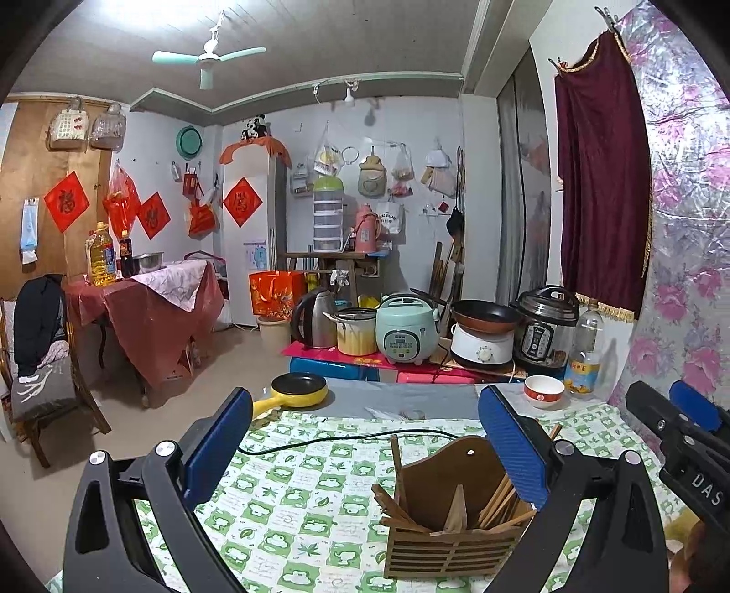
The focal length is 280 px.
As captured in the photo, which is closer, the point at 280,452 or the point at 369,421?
the point at 280,452

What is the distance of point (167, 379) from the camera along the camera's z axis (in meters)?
1.548

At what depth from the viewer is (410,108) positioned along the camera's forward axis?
201.4 centimetres

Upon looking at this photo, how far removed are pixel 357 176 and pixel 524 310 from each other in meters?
1.936

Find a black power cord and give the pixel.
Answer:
(346,437)

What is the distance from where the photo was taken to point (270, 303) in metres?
1.994

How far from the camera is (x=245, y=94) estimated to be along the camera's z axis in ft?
5.844

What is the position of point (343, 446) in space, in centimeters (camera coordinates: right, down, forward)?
(-4.6, 26.9, 51.0)

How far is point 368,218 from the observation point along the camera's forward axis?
2.028 metres

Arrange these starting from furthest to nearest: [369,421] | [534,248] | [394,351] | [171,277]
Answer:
[534,248] → [171,277] → [394,351] → [369,421]

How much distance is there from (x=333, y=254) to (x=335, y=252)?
42 mm

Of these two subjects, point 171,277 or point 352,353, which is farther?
point 171,277

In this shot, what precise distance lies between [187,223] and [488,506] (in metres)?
3.110

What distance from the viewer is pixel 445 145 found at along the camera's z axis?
80.93 inches

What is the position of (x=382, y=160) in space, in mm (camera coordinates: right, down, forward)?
(134, -1313, 2211)

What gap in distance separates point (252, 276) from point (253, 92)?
1.692 meters

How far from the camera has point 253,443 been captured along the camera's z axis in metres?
0.498

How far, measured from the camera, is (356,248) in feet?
6.954
